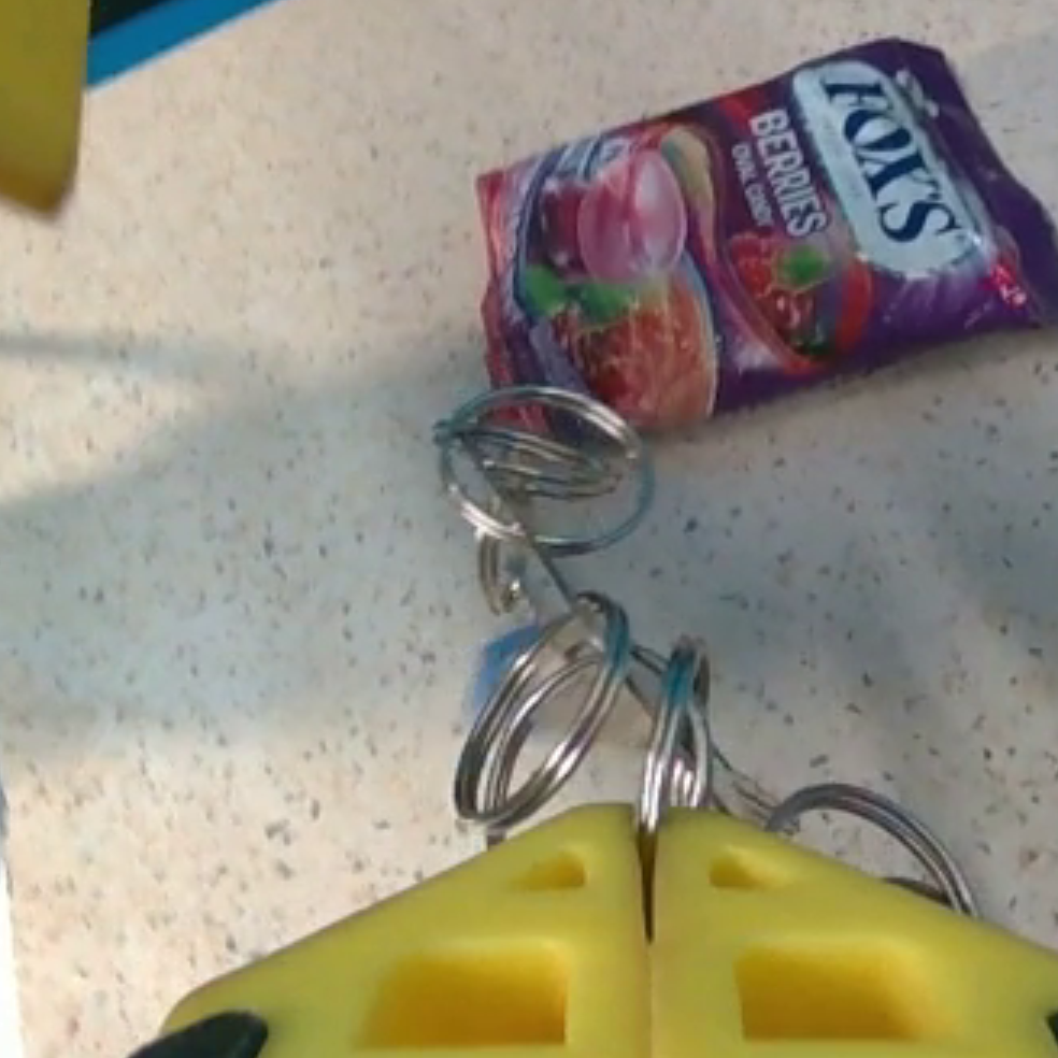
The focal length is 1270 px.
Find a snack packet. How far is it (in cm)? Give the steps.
Pixel: (733, 249)
Endpoints: (486, 302), (1014, 179)
Size in the image = √((1014 − 486)² + (302 − 179)²) = 542 px
Real size ≈ 15.7 cm
Depth = focal length × real size ÷ size in the image = 1270 × 15.7 ÷ 542 = 36.8 cm
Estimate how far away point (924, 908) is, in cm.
7.4
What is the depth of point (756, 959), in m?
0.071
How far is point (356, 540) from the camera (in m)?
0.352
